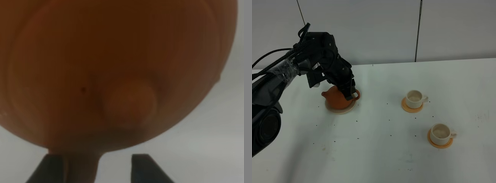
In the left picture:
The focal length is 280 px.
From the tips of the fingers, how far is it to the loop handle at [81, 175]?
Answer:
approx. 0.4 inches
